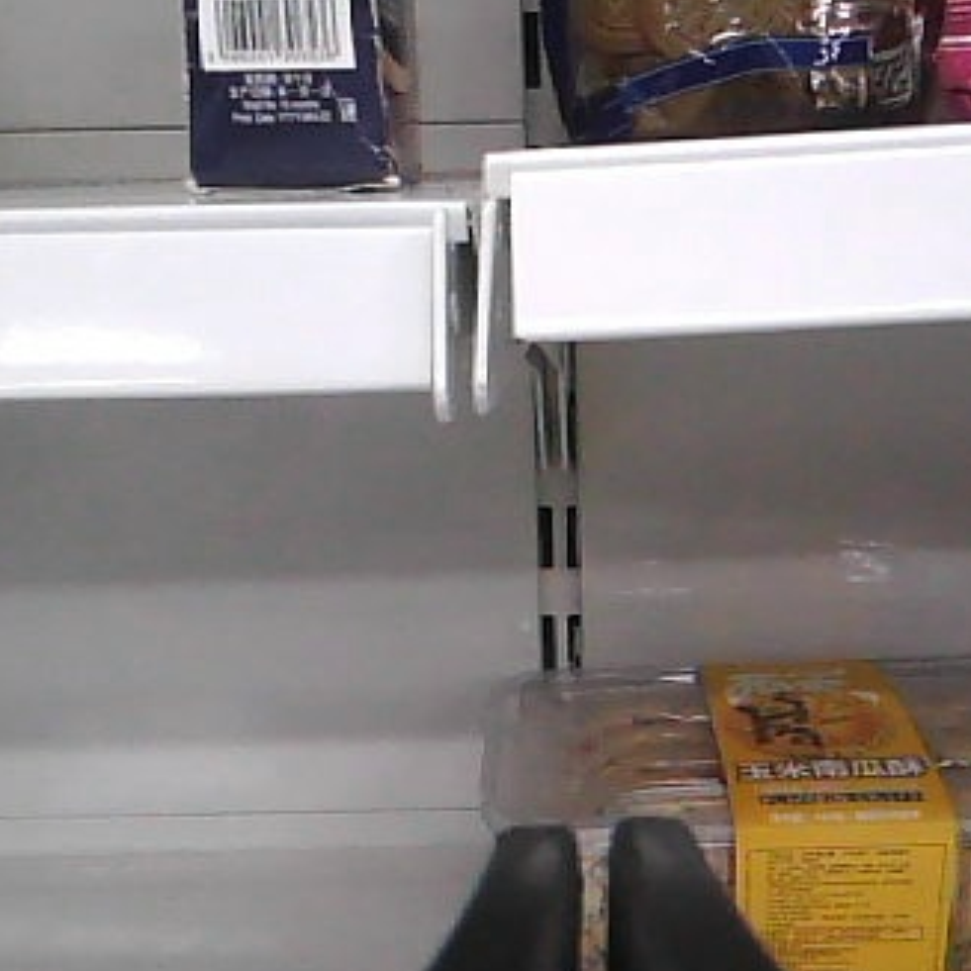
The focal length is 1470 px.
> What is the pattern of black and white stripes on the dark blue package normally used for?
Scanning to identify the product
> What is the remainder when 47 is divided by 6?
The remainder is 5.
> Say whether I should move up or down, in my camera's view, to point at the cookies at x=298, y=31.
up
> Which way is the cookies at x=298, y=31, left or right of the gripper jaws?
left
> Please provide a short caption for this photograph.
Gripper reaching towards packaged food on shelves
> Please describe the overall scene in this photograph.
The photograph shows mostly empty store shelving with white front edges and a few packaged foods. A dark blue package and a bag stand on the upper shelves, while a clear plastic container with a yellow paper band sits below. Two dark gripper fingers extend into view from the bottom edge.
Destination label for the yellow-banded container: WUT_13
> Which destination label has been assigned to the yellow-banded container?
The yellow-banded container is assigned to WUT_13.
